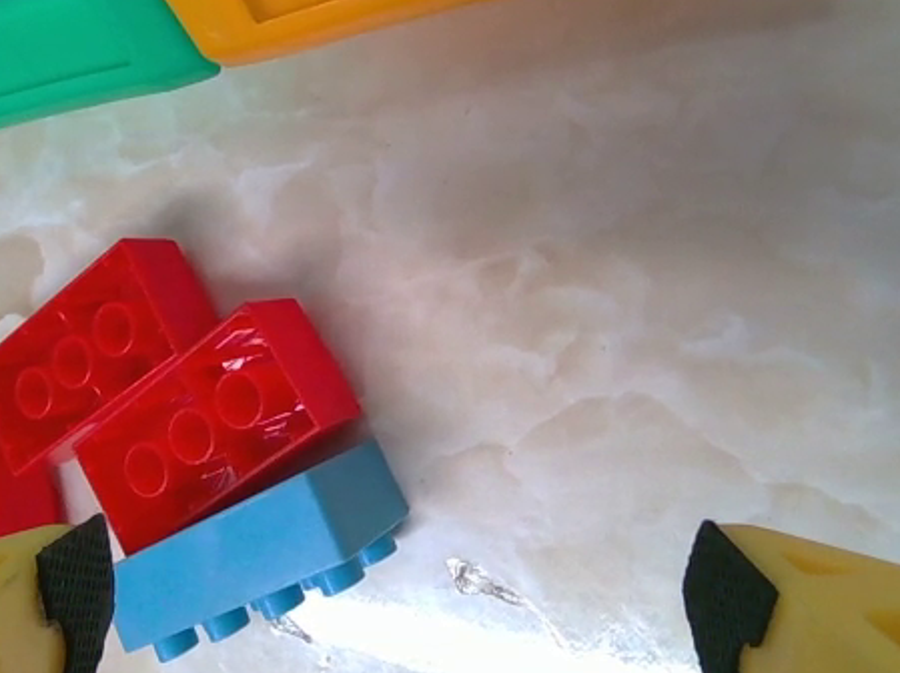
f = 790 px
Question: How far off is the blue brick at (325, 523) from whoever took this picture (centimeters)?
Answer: about 15.4 centimeters

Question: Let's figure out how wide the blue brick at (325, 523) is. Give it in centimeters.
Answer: about 2.5 centimeters

